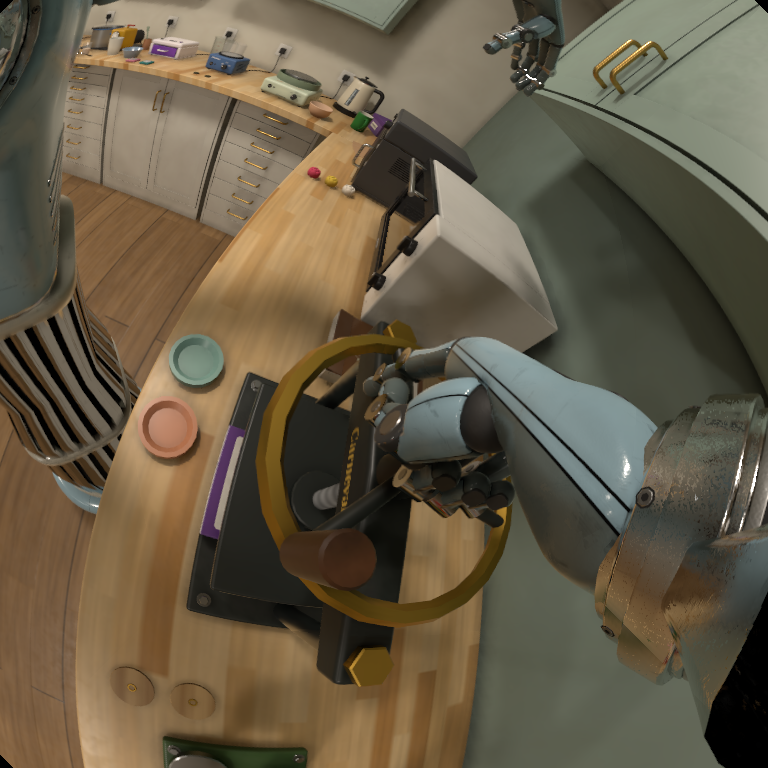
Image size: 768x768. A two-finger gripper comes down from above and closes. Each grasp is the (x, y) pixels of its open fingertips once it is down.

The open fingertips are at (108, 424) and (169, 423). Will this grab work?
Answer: No

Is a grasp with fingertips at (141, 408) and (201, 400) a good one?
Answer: No

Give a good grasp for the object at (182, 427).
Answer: [[136, 423], [197, 415]]

